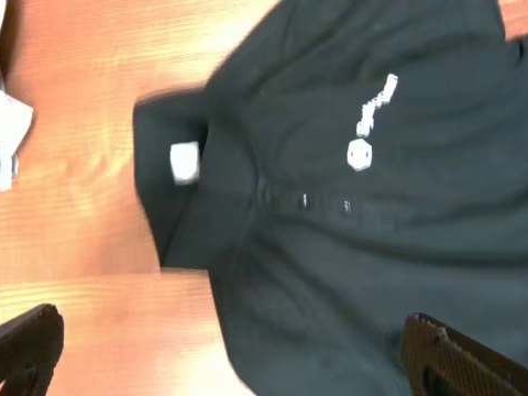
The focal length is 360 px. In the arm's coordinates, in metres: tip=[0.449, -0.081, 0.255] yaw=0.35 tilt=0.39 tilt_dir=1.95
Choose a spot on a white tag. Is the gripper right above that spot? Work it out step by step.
White tag: pixel (183, 150)
Going straight down, the gripper lands at: (236, 214)
Offset right in the picture ≈ -0.054 m
Offset up in the picture ≈ 0.062 m
Picture right, in the arm's axes = (cos(yaw), sin(yaw)) = (cos(0.35), sin(0.35)) = (0.939, 0.343)
Picture up, in the arm's axes = (-sin(yaw), cos(yaw)) = (-0.343, 0.939)
Move = offset right × picture right + offset up × picture up = -0.054 × (0.939, 0.343) + 0.062 × (-0.343, 0.939) = (-0.072, 0.040) m
Target = tip + move = (0.449, -0.081) + (-0.072, 0.040) = (0.377, -0.041) m
Distance to move = √((-0.072)² + 0.040²) = 0.082 m
Lined up (within 0.02 m)? 0.082 ≥ 0.02, so no
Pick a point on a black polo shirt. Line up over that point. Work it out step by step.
Black polo shirt: pixel (381, 202)
Going straight down, the gripper lands at: (236, 214)
Offset right in the picture ≈ 0.143 m
Offset up in the picture ≈ 0.014 m
Picture right, in the arm's axes = (cos(yaw), sin(yaw)) = (cos(0.35), sin(0.35)) = (0.939, 0.343)
Picture up, in the arm's axes = (-sin(yaw), cos(yaw)) = (-0.343, 0.939)
Move = offset right × picture right + offset up × picture up = 0.143 × (0.939, 0.343) + 0.014 × (-0.343, 0.939) = (0.129, 0.062) m
Target = tip + move = (0.449, -0.081) + (0.129, 0.062) = (0.578, -0.019) m
Distance to move = √(0.129² + 0.062²) = 0.143 m
Lined up to begin with (within 0.02 m)? 0.143 ≥ 0.02, so no
